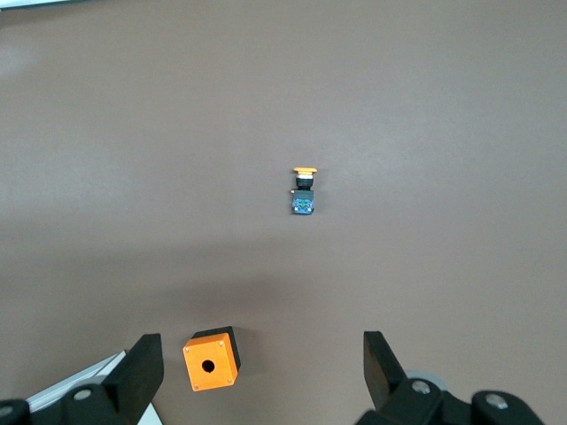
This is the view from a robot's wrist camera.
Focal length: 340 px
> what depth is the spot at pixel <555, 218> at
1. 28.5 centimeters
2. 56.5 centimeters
2
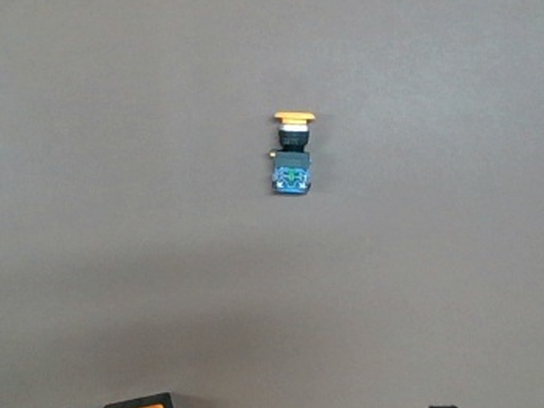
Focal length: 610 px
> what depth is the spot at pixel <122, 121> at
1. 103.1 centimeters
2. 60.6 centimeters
2
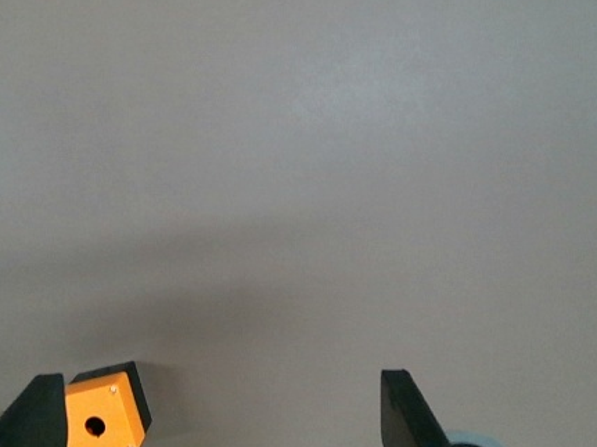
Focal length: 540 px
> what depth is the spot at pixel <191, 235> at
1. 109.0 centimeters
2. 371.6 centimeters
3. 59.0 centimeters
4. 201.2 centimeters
3
